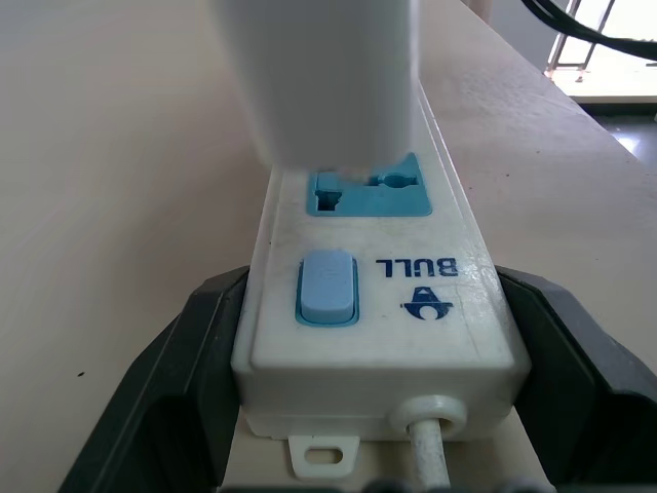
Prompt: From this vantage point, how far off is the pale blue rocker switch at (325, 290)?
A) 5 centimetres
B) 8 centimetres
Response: B

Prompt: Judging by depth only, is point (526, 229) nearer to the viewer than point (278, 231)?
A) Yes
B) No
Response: B

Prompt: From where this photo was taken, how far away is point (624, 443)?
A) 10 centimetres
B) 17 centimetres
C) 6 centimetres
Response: C

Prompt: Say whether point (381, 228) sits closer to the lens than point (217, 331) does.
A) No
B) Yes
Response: A

